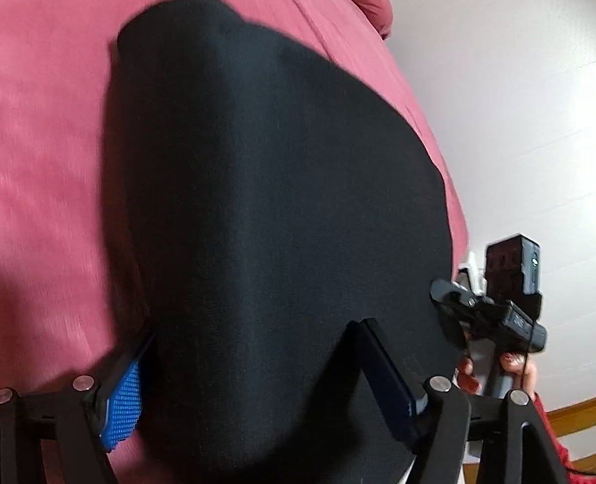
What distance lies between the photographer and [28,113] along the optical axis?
0.082m

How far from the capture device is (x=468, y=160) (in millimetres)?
1843

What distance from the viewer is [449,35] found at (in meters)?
1.786

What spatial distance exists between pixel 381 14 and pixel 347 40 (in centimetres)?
105.3

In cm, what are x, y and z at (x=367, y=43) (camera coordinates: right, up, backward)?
(24.1, 62.8, -81.9)

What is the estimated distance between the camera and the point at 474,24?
1636 mm

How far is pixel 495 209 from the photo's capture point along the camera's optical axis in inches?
68.85

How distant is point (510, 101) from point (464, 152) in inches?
21.21

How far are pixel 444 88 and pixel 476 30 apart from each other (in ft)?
2.051

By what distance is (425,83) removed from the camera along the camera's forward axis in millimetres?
1975

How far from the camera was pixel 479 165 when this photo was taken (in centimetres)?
179.7

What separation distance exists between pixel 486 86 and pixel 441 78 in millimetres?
365

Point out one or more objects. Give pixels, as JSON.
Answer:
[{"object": "folded black knit pants", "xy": [268, 198]}]

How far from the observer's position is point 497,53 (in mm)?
1574

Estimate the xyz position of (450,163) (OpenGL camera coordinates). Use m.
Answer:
(1.085, 0.538, -1.926)
